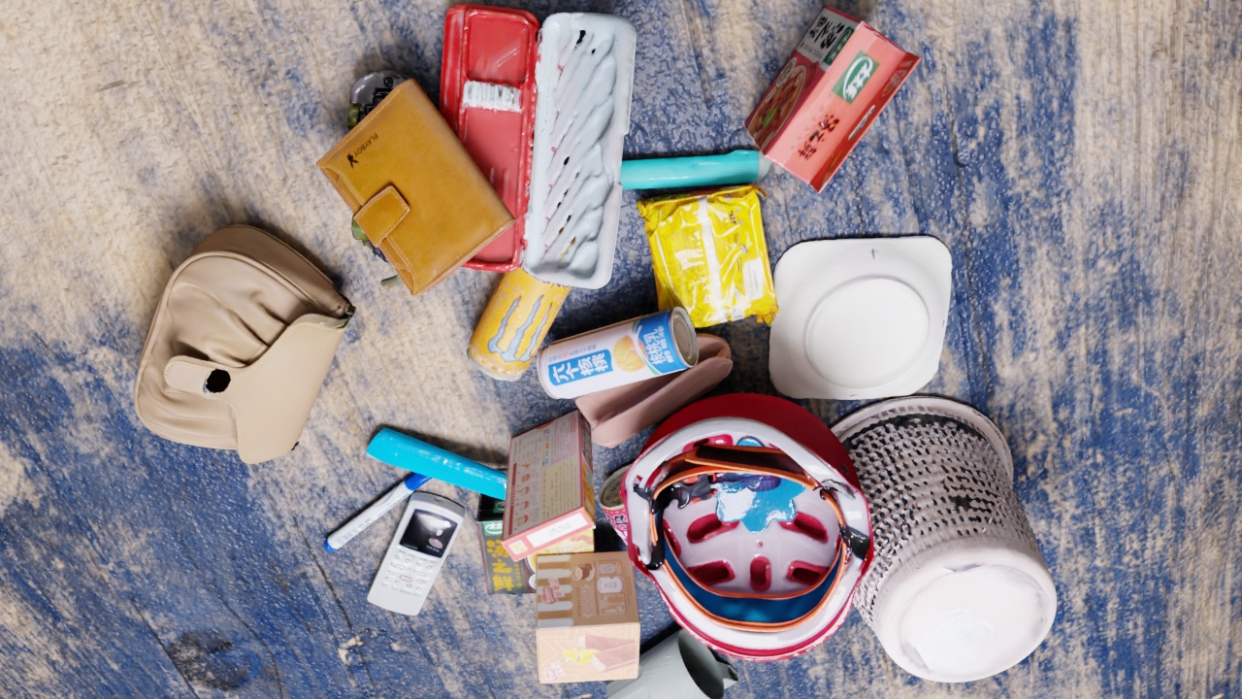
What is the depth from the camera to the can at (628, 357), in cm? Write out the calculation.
Opposite edges: (538, 377), (696, 334)
Real size parallel to the image plane: about 14.2 cm
Apparent size = sqrt((696 - 538)^2 + (377 - 334)^2) = 164 px
Focal length: about 890 px
Depth = focal length * real size / apparent size = 890 * 14.2 / 164 = 77.1 cm
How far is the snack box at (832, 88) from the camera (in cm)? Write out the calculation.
Opposite edges: (874, 28), (779, 165)
Real size parallel to the image plane: about 12.5 cm
Apparent size = sqrt((874 - 779)^2 + (165 - 28)^2) = 167 px
Depth = focal length * real size / apparent size = 890 * 12.5 / 167 = 66.6 cm
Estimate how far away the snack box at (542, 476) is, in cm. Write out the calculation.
Opposite edges: (576, 410), (516, 560)
Real size parallel to the image plane: about 14.4 cm
Apparent size = sqrt((576 - 516)^2 + (560 - 410)^2) = 162 px
Depth = focal length * real size / apparent size = 890 * 14.4 / 162 = 79.1 cm
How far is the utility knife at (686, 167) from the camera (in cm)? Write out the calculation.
Opposite edges: (619, 178), (770, 163)
Real size parallel to the image plane: about 12.7 cm
Apparent size = sqrt((770 - 619)^2 + (178 - 163)^2) = 152 px
Depth = focal length * real size / apparent size = 890 * 12.7 / 152 = 74.4 cm
